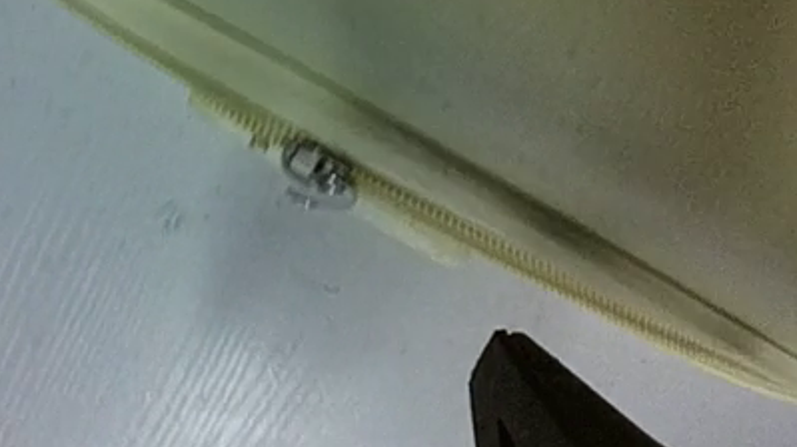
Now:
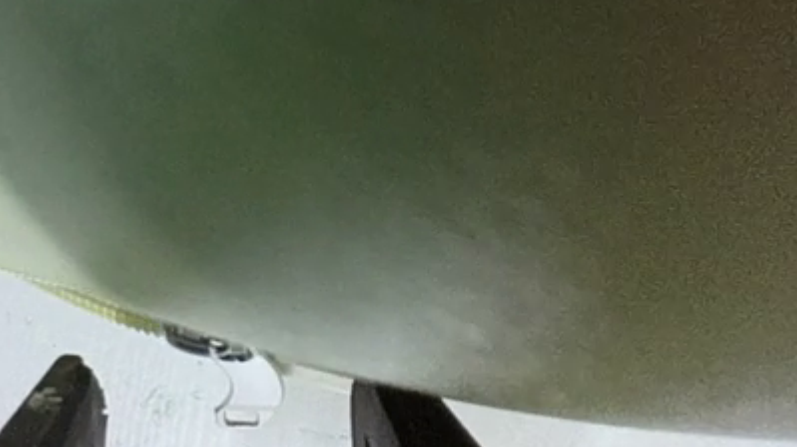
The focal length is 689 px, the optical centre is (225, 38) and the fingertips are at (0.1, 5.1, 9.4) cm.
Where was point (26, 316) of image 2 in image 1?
[66, 107]
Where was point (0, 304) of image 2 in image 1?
[43, 91]
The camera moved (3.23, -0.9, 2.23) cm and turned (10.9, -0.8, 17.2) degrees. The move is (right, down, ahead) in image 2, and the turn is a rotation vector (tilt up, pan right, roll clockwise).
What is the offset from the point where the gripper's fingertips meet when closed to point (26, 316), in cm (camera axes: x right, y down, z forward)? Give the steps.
Same point in image 1: (66, 107)
Lens distortion: too large to triangulate
Estimated depth ~ 23.1 cm
Right of the camera ~ -7.3 cm
Down from the camera ~ 10.2 cm
From the fingertips = (right, down, depth) - fingertips = (-7.3, 10.2, 23.1) - (0.1, 5.1, 9.4) = (-7.4, 5.1, 13.7) cm
Between the fingers? no
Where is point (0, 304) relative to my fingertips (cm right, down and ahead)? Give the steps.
Same point in image 1: (43, 91)
Lens distortion: too large to triangulate
Estimated depth ~ 23.5 cm
Right of the camera ~ -8.4 cm
Down from the camera ~ 9.9 cm
From the fingertips = (right, down, depth) - fingertips = (-8.4, 9.9, 23.5) - (0.1, 5.1, 9.4) = (-8.5, 4.8, 14.1) cm
Between the fingers? no
